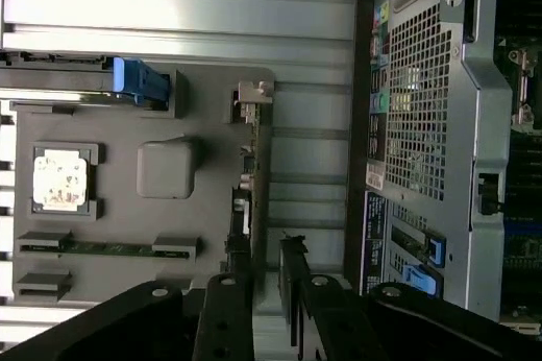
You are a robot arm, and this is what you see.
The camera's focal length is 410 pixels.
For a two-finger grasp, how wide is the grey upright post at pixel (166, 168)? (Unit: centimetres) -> I'd estimate 3.0 centimetres.
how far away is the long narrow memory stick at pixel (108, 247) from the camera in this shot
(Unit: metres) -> I'd say 0.340 metres.
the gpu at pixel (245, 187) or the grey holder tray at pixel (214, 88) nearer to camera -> It looks like the gpu is nearer.
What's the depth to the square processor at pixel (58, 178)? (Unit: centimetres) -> The camera is 33.6 centimetres from the square processor at pixel (58, 178).
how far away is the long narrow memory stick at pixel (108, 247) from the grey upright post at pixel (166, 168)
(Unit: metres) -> Approximately 0.165 metres.
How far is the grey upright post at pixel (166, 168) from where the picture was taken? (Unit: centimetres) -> 21.3 centimetres.
